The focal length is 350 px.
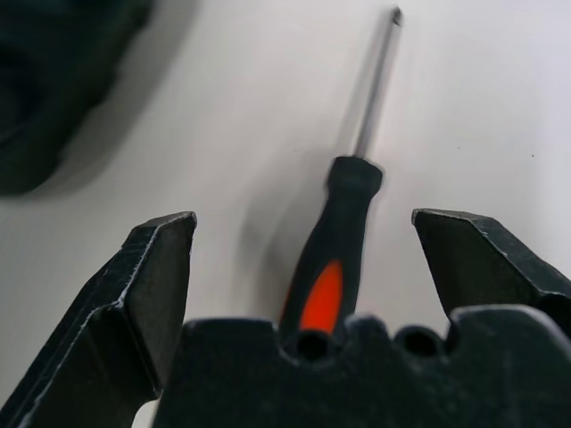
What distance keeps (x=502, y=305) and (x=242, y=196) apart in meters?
0.100

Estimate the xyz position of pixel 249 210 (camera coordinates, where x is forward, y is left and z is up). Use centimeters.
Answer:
(14.2, 1.3, 0.1)

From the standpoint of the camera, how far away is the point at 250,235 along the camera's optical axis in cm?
13.8

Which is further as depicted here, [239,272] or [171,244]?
[239,272]

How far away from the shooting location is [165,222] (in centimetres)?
8.1

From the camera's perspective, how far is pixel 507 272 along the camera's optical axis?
0.064 meters

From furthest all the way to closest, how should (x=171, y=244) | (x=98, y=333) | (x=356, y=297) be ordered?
(x=356, y=297) → (x=171, y=244) → (x=98, y=333)

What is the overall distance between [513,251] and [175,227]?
2.79 inches

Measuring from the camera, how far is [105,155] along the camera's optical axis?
144 mm

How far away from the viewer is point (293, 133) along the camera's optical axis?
0.154m

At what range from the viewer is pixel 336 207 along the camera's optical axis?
0.143 meters

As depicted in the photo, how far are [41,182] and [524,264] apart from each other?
16.1cm

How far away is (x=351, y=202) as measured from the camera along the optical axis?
5.63 inches

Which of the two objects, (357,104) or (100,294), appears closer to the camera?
(100,294)

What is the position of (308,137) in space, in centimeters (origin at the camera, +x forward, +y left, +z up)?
(15.3, -1.2, 3.3)

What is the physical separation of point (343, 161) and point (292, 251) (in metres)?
0.044

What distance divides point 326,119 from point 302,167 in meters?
0.026

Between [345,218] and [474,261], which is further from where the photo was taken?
[345,218]

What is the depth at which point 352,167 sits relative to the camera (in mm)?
148

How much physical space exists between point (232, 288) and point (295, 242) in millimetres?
30

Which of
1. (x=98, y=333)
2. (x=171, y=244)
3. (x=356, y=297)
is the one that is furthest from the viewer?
(x=356, y=297)

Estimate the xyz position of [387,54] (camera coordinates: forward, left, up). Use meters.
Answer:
(0.169, -0.051, 0.076)

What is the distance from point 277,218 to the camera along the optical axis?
141 mm
